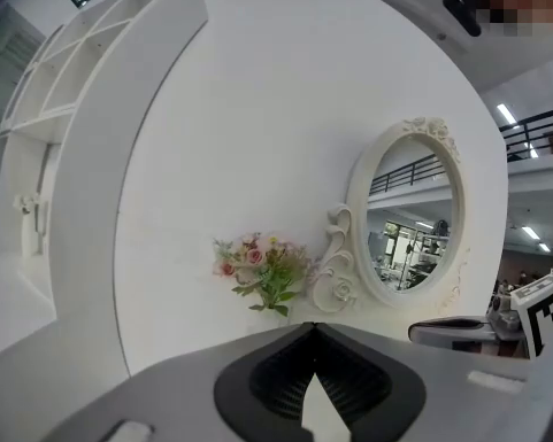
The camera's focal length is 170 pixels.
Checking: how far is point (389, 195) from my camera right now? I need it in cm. 49.3 centimetres.
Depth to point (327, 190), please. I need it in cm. 49.5 centimetres.
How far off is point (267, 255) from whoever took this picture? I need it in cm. 34.3 centimetres.
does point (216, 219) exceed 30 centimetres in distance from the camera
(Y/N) Y.
